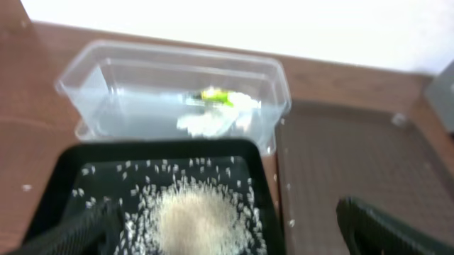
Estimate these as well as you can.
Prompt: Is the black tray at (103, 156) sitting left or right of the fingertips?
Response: Left

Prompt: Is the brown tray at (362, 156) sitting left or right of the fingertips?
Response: Right

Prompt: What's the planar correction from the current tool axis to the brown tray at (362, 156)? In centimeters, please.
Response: Right 23.7 centimeters and down 15.2 centimeters

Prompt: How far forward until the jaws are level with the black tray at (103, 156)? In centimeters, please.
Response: Approx. 20.9 centimeters

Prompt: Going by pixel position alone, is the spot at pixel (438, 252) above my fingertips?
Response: No

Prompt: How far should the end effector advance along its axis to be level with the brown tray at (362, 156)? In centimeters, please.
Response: Approx. 27.2 centimeters

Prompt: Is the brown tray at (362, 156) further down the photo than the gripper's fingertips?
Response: No

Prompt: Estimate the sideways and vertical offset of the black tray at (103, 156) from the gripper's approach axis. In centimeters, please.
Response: Left 18.2 centimeters and down 11.1 centimeters

